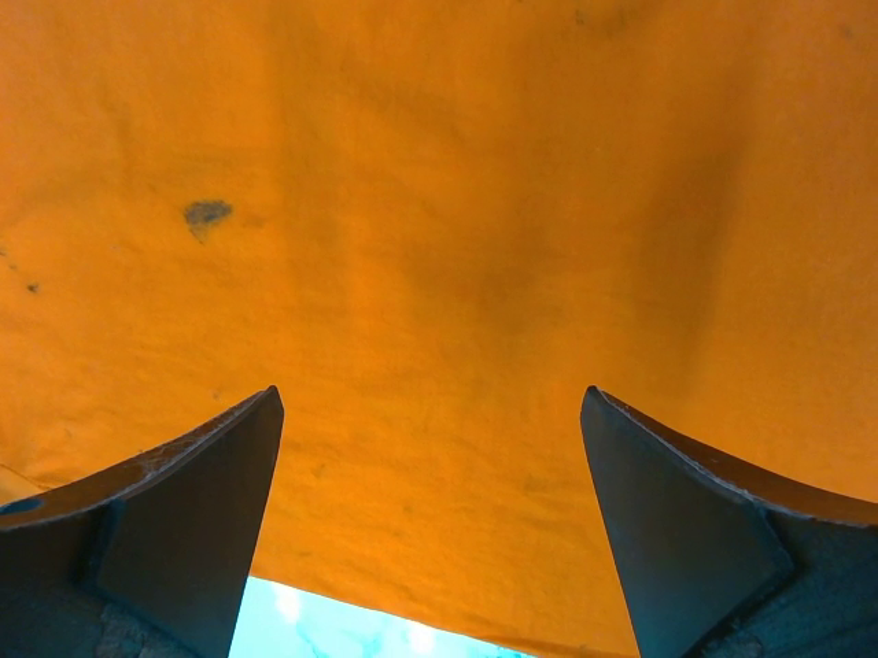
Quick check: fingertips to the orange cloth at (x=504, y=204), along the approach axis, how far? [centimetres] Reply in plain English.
Along the gripper's pointing direction, the orange cloth at (x=504, y=204) lies ahead of the fingertips by 6.3 cm.
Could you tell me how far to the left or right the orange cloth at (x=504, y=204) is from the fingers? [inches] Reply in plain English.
Measured sideways from the fingers, the position of the orange cloth at (x=504, y=204) is 1.0 in right.
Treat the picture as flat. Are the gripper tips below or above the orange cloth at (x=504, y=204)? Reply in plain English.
The gripper tips appear below the orange cloth at (x=504, y=204) in the picture.
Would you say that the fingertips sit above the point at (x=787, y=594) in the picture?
Yes.
